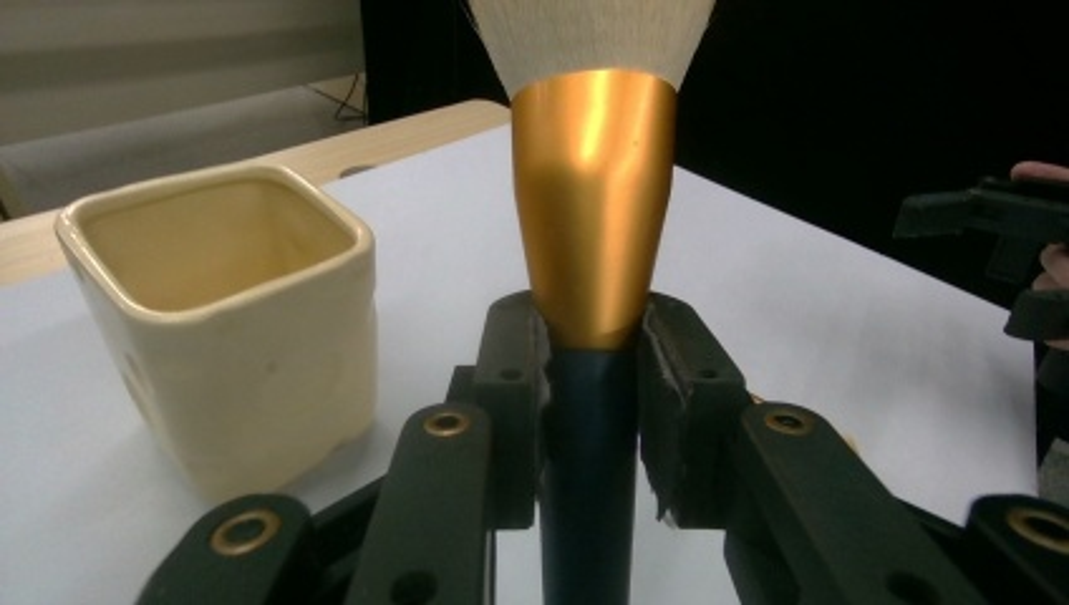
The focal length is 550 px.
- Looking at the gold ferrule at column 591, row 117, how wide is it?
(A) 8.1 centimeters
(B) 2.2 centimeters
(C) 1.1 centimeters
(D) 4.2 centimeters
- B
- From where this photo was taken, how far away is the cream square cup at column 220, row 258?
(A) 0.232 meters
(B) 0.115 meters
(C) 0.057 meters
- A
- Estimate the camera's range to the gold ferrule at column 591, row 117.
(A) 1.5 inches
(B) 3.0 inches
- B
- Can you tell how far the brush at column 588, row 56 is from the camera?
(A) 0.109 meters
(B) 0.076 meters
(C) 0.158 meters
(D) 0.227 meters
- B
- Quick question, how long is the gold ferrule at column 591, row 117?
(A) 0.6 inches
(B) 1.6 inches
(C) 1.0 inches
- B
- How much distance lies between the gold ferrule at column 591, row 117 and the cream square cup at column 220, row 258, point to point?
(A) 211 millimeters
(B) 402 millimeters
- A
